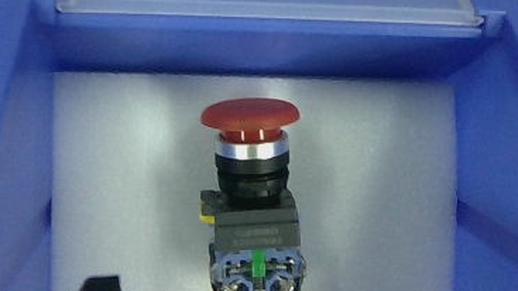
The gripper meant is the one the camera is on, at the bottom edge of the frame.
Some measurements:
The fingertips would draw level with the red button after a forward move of 9 centimetres.
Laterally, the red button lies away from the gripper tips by 2 centimetres to the left.
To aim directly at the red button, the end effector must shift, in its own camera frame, up.
